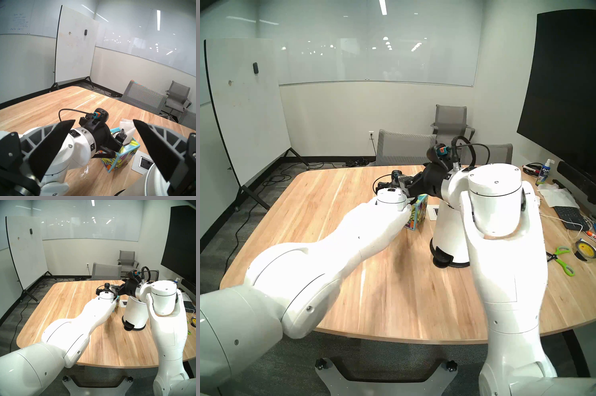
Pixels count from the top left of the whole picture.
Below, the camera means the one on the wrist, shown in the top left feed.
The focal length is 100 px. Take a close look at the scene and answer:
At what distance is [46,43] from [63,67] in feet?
1.882

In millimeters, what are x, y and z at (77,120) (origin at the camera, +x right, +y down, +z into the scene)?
(-128, 136, 589)

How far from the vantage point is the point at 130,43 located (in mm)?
2175

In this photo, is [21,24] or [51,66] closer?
[21,24]

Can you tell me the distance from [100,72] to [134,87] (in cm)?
189.1

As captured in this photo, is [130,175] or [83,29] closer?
[130,175]

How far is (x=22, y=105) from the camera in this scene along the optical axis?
0.598 meters

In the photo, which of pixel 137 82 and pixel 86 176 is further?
pixel 137 82

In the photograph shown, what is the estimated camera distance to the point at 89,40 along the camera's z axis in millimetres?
2262

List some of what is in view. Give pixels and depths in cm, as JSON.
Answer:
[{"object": "power socket plate", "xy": [144, 162], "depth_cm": 40.2}, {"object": "box", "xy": [122, 157], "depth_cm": 30.8}]

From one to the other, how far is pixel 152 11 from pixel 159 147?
2.840 meters

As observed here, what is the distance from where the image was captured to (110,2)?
6.764 ft

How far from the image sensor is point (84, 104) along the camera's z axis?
30.32 inches

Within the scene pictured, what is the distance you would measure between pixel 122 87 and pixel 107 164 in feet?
7.971

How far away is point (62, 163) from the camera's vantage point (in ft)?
0.360

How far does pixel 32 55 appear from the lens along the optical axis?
5.353 ft

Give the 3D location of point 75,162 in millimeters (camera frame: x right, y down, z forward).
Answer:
(-43, 121, 170)

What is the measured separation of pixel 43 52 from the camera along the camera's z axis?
1.783 meters
